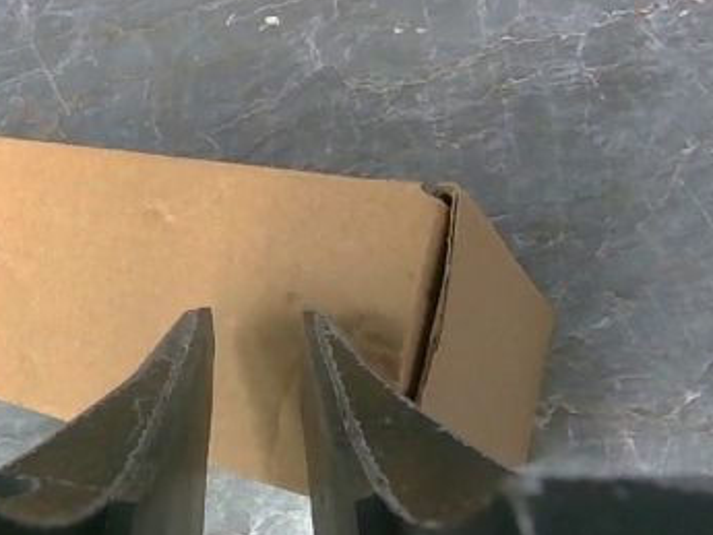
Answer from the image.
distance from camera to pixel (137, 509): 73 mm
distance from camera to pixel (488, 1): 347 mm
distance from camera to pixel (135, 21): 408 mm
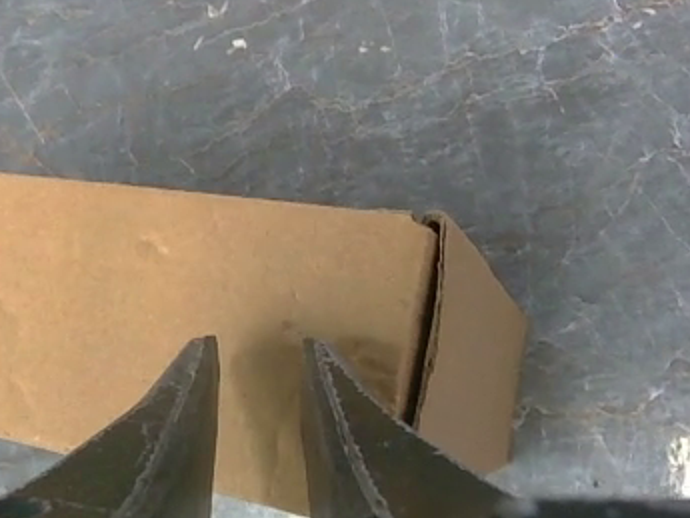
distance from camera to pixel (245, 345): 155 mm
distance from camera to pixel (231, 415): 152 mm
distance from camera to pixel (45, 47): 417 mm
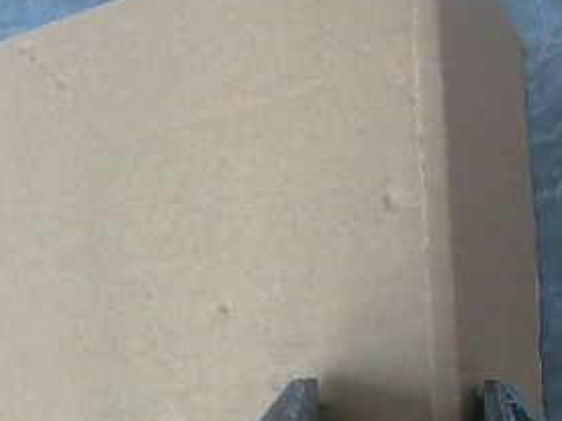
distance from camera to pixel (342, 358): 143 mm
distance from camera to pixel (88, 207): 186 mm
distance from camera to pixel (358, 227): 147 mm
